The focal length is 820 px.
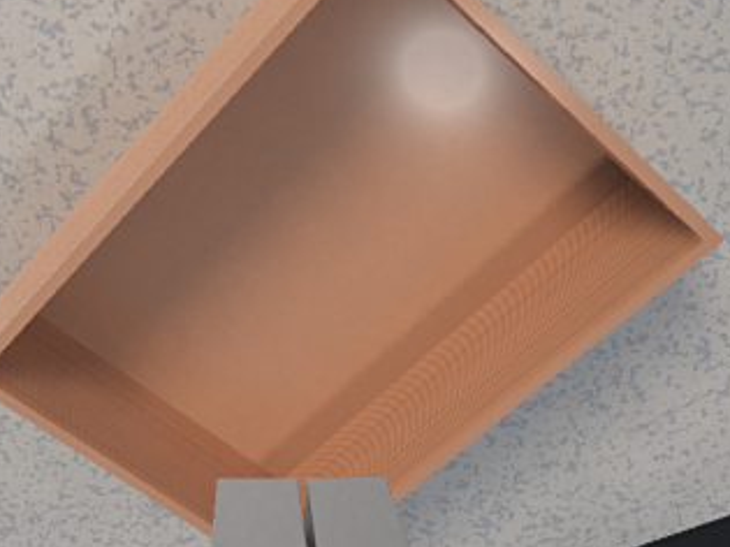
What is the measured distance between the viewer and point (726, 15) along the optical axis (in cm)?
24.3

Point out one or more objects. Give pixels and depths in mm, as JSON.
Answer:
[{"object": "tray", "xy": [334, 242], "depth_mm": 257}]

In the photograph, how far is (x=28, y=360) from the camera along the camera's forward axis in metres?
0.24

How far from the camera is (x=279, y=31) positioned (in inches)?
7.16

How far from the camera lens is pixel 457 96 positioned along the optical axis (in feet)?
0.79

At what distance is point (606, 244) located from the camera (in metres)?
0.25
